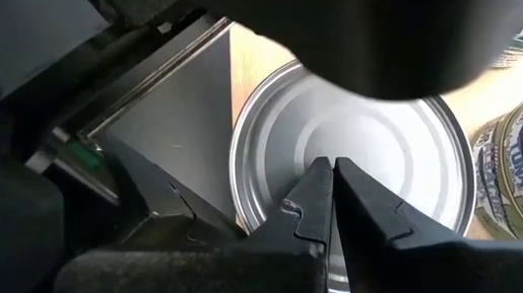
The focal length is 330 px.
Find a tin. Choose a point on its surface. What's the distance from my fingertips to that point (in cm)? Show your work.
Where the fingertips would meet: at (339, 178), depth ≈ 10.9 cm
Tin: at (305, 121), depth ≈ 11.6 cm
Ahead = object depth - fingertip depth = 11.6 - 10.9 = 0.7 cm
Right of the fingertips ≈ -1.1 cm
Down from the fingertips ≈ -1.9 cm
Straight-line distance = √(ahead² + right² + down²) = √(0.7² + (-1.1)² + (-1.9)²) = 2.3 cm
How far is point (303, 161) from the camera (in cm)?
11.4
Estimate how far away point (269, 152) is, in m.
0.113
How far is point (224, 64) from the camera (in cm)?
15.9
